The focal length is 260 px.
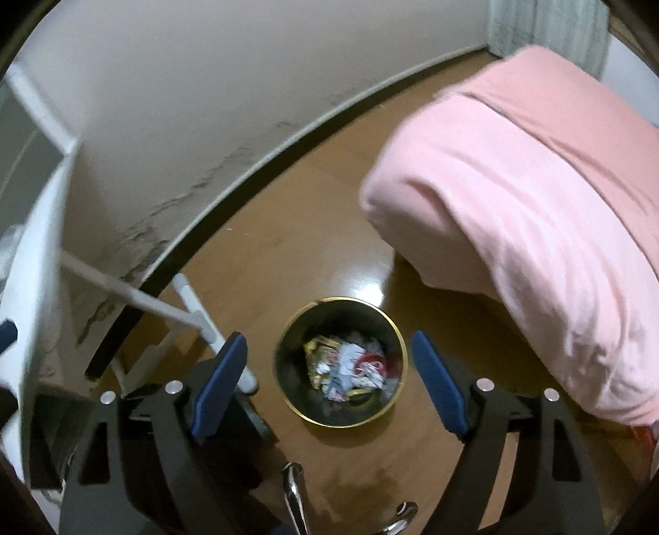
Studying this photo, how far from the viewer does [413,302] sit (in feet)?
2.319

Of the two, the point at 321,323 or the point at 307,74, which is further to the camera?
the point at 307,74

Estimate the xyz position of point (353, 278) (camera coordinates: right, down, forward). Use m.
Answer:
(0.074, 0.032, 0.767)

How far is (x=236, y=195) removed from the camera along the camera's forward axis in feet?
2.957

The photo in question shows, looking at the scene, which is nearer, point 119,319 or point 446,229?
point 446,229

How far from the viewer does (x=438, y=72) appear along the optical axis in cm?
121.4

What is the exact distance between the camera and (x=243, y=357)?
108 millimetres

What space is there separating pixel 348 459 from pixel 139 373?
0.729m

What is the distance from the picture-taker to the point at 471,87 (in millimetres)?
444

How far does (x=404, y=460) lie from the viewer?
0.529 metres

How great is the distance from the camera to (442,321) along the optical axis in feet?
2.194

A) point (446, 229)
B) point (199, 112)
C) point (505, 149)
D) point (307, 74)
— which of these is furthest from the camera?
point (307, 74)

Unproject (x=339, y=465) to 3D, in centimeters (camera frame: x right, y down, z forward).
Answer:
(2.9, 55.1, 55.3)

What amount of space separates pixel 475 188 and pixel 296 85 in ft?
2.544

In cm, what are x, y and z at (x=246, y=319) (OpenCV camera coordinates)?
(-26.3, 16.6, 76.9)

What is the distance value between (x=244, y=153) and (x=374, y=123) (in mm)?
625

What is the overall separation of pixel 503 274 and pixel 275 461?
747mm

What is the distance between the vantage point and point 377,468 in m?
0.533

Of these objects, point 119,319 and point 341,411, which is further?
point 119,319

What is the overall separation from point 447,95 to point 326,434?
92.6 centimetres

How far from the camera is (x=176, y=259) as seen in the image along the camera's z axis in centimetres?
85.8

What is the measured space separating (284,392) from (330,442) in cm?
30.4

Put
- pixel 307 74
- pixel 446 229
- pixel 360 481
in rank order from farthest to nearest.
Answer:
pixel 307 74
pixel 360 481
pixel 446 229
